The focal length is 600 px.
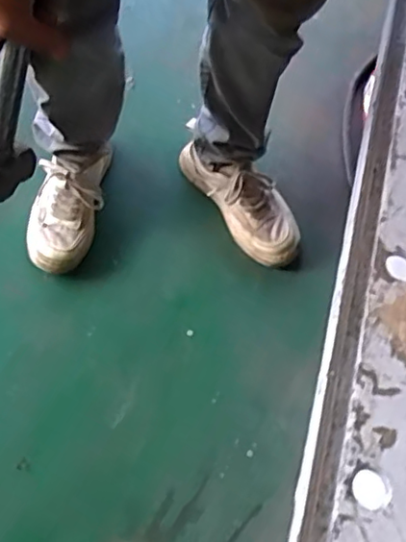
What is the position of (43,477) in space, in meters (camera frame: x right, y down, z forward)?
(-0.221, 0.282, 0.877)

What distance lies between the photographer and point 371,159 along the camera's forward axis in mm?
575

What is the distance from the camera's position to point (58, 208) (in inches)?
37.49

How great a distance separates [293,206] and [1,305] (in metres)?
0.521

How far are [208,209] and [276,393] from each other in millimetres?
324

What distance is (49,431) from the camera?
895mm

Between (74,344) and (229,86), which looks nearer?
(229,86)

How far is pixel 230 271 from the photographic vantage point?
1.008 metres

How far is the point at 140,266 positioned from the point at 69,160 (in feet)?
0.687

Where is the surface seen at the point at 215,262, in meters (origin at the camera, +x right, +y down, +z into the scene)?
(0.021, -0.016, 1.010)

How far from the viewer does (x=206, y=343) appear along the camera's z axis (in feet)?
3.169

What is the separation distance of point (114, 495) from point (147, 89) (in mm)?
672

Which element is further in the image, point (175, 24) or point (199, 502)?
point (175, 24)

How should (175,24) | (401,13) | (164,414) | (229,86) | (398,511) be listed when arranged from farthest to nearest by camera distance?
1. (175,24)
2. (164,414)
3. (229,86)
4. (401,13)
5. (398,511)

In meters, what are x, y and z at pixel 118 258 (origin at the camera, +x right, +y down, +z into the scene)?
(-0.143, -0.023, 1.023)

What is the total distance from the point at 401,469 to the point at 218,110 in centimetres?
61.1

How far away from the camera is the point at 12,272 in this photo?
103.1 centimetres

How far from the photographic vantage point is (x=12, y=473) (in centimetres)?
87.8

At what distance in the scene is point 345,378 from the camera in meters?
0.502

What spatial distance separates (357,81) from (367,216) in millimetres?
696

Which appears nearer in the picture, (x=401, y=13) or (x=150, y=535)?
(x=401, y=13)

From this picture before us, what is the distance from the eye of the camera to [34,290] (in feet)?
3.322

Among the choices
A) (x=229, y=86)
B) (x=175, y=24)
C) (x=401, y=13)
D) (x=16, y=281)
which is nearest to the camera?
(x=401, y=13)
